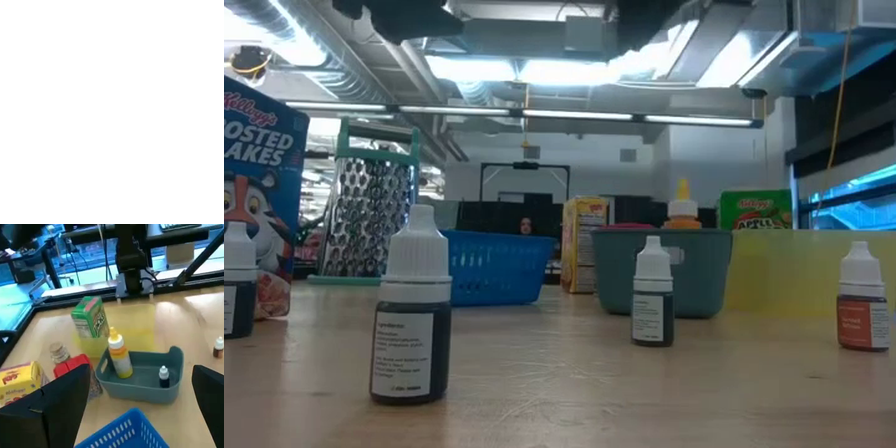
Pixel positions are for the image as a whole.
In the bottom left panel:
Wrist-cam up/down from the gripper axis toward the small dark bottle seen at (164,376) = down
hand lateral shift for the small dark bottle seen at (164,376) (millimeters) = 65 right
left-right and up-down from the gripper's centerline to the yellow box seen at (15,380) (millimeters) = 172 left / 107 down
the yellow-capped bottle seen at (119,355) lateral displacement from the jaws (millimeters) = 16 left
